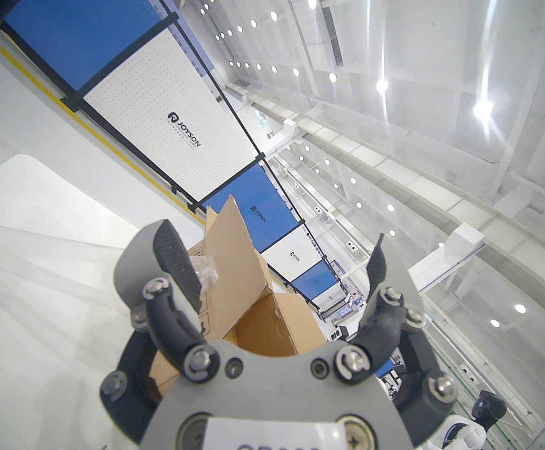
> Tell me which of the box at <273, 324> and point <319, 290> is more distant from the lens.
Point <319, 290>, I'd say.
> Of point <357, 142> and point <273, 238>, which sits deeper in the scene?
Point <357, 142>, I'd say.
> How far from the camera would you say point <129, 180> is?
Roughly 1.77 m from the viewpoint.
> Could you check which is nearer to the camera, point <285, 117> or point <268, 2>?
Going with point <268, 2>.
